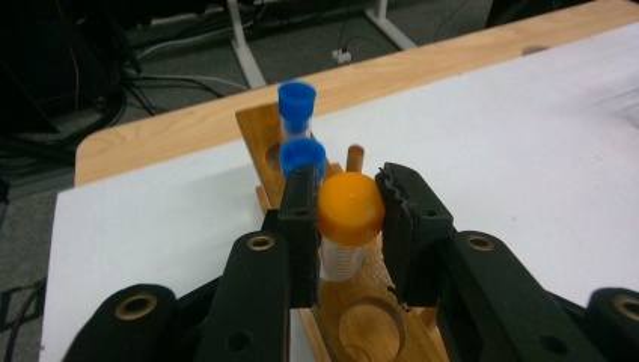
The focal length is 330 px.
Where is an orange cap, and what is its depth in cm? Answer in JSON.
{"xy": [348, 199], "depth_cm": 9.3}
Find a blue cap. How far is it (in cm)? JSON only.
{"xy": [296, 92], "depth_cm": 13.9}
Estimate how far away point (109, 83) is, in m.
1.225
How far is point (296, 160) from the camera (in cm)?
10.4
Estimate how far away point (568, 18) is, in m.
0.481
